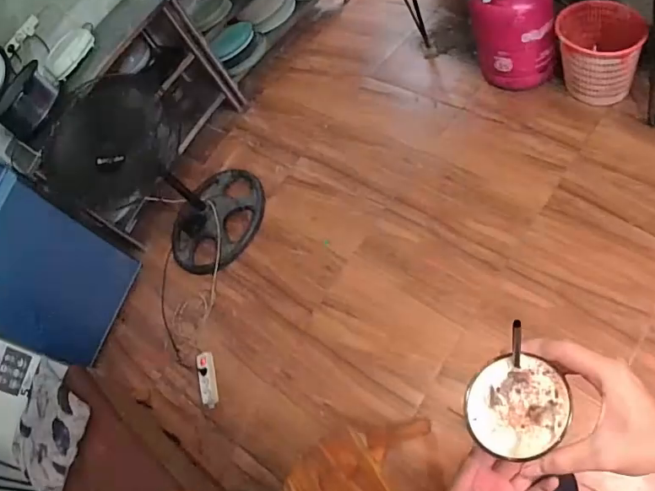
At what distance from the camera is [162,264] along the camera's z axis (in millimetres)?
2237

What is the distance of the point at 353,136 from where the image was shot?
2116 mm

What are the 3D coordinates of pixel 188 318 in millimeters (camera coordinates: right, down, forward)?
(-578, 264, 2066)

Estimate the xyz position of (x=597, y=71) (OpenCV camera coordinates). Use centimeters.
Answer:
(85.0, -63.3, 153.6)

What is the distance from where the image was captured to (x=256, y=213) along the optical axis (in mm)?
2110

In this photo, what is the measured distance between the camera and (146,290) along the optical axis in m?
2.235

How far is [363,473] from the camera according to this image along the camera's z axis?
42.93 inches

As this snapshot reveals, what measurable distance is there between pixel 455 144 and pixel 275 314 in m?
0.908

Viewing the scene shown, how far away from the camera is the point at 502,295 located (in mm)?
1559

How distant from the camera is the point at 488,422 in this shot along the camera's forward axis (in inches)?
13.45

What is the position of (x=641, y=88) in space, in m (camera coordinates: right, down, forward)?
(1.091, -0.642, 1.625)

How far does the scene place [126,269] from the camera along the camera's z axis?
217.8 centimetres

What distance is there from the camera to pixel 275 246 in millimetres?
2041
